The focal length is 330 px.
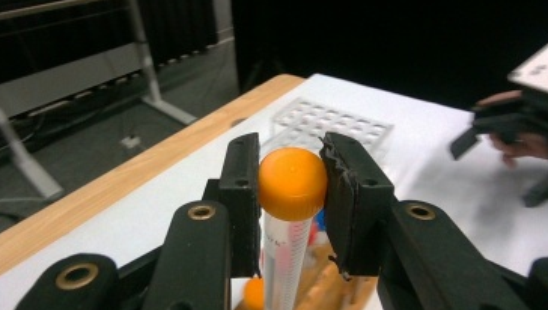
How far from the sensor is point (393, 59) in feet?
3.94

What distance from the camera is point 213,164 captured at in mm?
511

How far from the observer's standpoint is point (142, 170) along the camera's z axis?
0.53m

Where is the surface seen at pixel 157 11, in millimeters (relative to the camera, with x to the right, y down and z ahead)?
(-837, -1031, 2286)

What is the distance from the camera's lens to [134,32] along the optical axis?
66.91 inches

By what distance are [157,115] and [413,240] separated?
2008 mm

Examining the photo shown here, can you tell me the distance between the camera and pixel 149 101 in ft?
6.53

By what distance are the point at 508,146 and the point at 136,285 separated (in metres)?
0.47

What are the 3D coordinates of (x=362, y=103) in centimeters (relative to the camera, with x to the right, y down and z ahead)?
(17.5, -10.4, 65.8)

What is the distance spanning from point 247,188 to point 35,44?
2.06m

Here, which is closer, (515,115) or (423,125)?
(515,115)

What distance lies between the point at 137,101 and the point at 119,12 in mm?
535

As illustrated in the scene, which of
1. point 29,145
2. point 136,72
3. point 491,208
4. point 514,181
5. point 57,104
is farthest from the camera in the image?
point 136,72

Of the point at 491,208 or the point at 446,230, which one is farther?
the point at 491,208

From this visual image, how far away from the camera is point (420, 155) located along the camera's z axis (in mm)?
517

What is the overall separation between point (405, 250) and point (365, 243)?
15 millimetres

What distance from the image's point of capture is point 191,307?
1.87 inches

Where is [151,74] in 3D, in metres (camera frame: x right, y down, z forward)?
(-0.713, -0.468, 1.860)

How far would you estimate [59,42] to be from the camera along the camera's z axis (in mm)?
1704

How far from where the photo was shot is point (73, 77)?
1603mm

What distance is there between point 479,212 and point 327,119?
0.747 ft

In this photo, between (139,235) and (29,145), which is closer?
(139,235)

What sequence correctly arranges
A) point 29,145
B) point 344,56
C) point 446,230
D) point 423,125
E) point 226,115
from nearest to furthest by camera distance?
point 446,230 < point 423,125 < point 226,115 < point 344,56 < point 29,145
